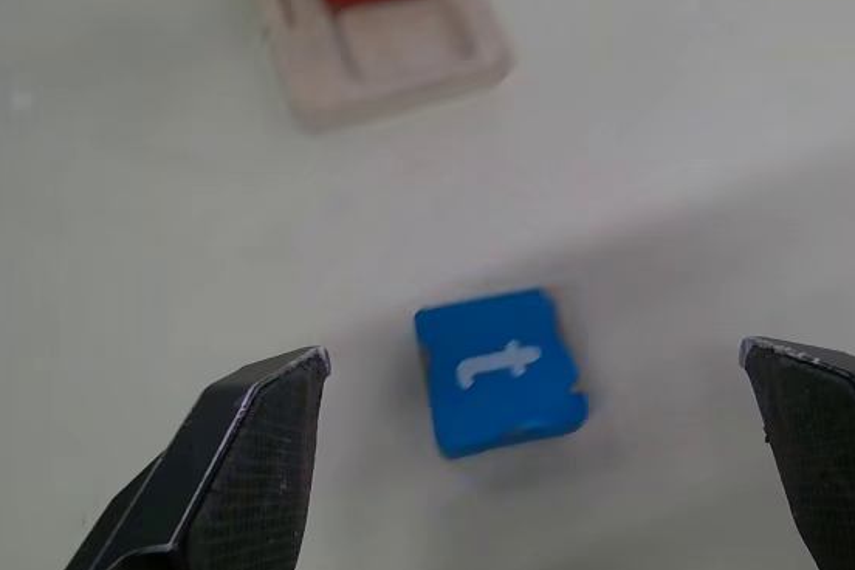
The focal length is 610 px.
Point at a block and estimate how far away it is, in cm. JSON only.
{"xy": [499, 374], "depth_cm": 12.2}
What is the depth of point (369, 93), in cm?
15.6
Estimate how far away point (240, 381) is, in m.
0.077
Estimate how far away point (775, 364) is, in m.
0.093
